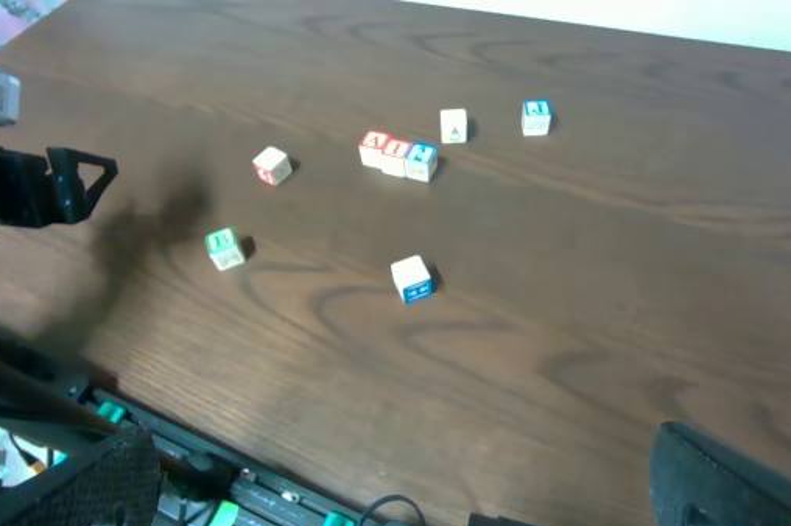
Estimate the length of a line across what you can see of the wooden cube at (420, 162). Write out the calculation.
Real size ≈ 4.3 cm
Edges: (416, 180), (425, 143)
Size in pixels = √((425 - 416)² + (180 - 143)²) = 38 px
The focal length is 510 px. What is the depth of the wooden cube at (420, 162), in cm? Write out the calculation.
Distance from the camera = focal length × real size / size in pixels = 510 × 4.3 / 38 = 57.7 cm
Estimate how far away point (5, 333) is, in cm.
53.9
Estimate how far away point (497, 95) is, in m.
0.676
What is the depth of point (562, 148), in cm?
60.9
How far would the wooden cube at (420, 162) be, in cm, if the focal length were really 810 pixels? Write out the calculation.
Distance from the camera = focal length × real size / size in pixels = 810 × 4.3 / 38 = 91.7 cm
